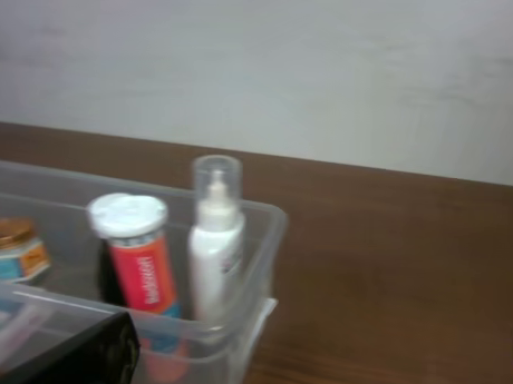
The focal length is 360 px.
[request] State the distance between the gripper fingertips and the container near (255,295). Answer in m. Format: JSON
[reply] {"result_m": 0.141}
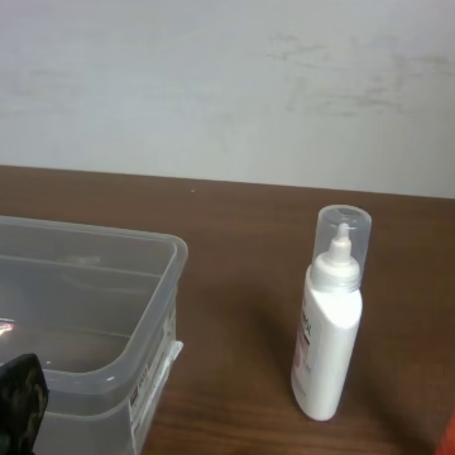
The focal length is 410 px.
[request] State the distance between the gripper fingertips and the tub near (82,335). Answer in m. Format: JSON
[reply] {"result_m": 0.280}
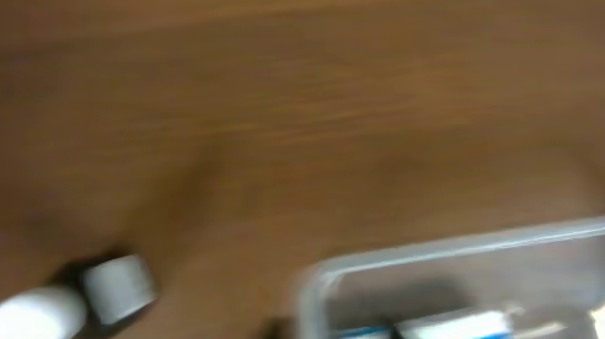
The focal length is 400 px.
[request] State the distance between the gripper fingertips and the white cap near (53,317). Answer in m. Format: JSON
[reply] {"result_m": 0.156}
